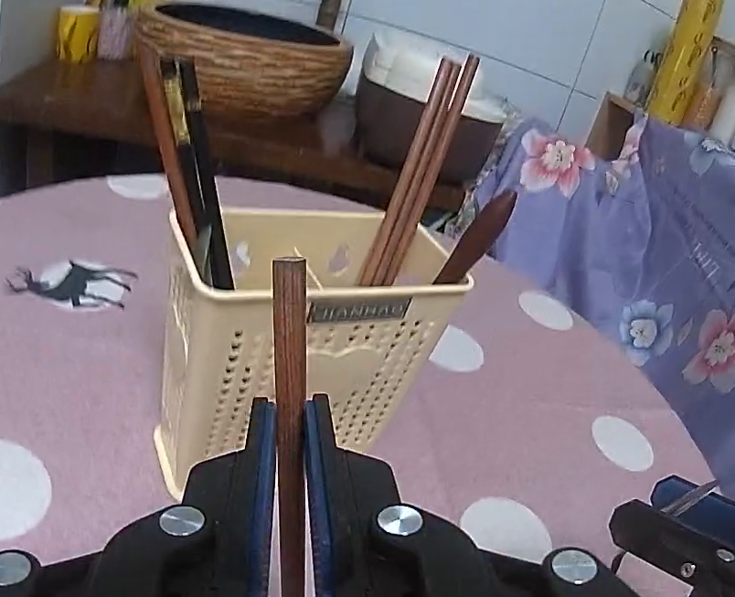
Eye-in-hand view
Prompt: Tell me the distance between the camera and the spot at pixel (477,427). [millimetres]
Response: approx. 430 mm

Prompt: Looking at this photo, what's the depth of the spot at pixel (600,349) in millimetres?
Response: approx. 595 mm

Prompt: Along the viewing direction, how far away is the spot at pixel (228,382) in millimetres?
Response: approx. 246 mm

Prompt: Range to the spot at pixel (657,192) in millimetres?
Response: approx. 1072 mm

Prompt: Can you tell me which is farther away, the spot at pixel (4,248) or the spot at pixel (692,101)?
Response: the spot at pixel (692,101)

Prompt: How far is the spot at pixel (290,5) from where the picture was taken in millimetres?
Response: approx. 1085 mm

